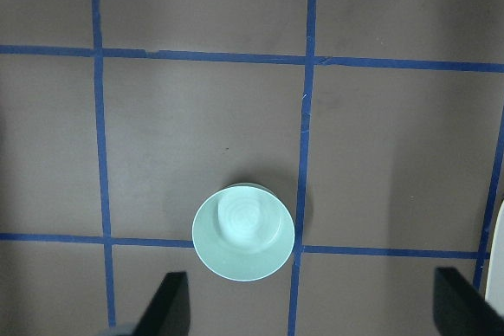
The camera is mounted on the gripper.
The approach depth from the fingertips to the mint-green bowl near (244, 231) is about 13.6 in.
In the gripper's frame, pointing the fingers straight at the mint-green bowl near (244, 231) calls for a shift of 2.3 in to the left and 4.0 in down.
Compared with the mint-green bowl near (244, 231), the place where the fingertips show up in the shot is lower.
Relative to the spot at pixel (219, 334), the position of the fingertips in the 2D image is higher.
